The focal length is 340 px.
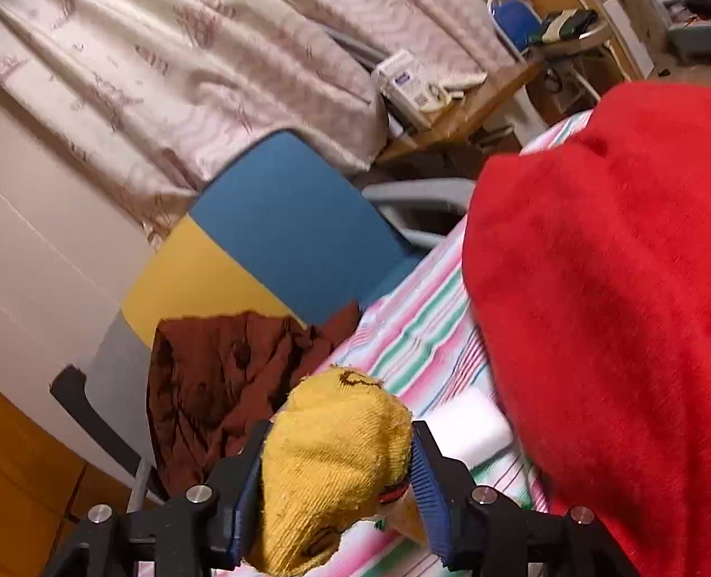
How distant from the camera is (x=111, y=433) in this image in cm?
96.6

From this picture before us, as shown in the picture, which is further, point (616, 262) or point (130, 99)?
point (130, 99)

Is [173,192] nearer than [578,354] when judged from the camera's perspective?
No

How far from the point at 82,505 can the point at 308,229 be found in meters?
1.452

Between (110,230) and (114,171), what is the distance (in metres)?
0.257

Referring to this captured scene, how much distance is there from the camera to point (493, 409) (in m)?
0.201

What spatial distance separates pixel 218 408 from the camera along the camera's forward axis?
840 millimetres

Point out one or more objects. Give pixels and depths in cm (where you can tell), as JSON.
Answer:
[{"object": "blue-and-yellow chair", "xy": [278, 249], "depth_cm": 92.3}, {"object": "red blanket", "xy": [636, 305]}]

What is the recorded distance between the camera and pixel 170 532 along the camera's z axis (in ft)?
0.173

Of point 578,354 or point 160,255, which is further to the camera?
point 160,255

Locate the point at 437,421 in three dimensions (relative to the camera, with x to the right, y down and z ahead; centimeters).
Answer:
(5.9, 9.2, 22.5)

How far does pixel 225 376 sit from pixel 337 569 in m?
0.658

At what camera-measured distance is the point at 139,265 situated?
1.075 metres

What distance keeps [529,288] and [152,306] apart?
0.995 meters

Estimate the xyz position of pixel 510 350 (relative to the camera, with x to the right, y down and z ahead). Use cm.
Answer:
(9.7, 3.5, 19.6)

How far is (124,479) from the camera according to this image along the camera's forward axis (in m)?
1.192

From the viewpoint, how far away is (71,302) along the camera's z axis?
0.995 m

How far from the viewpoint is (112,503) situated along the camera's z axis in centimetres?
102.8
